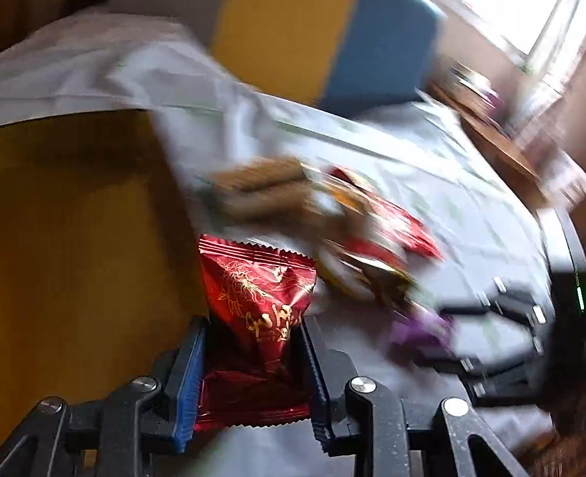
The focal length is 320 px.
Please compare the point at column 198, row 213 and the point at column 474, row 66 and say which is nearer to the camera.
The point at column 198, row 213.
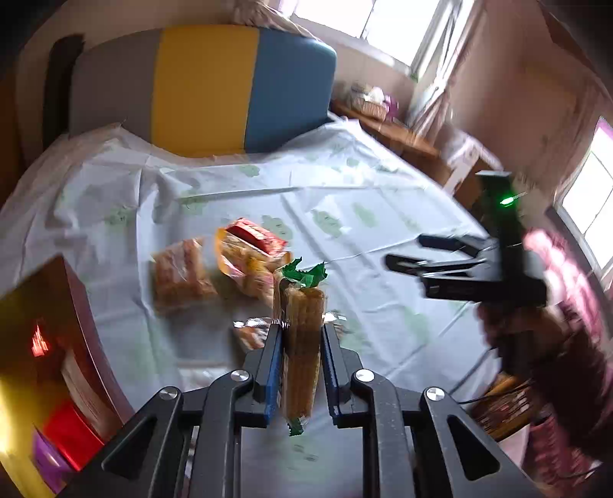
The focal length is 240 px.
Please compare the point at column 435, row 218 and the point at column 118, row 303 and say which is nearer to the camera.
The point at column 118, row 303.
